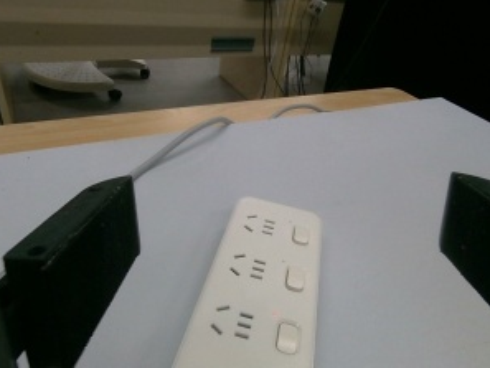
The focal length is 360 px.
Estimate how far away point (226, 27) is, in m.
1.516
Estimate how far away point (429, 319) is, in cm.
25.9
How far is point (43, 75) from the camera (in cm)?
164.0
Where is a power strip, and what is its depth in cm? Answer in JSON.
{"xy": [254, 291], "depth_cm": 22.1}
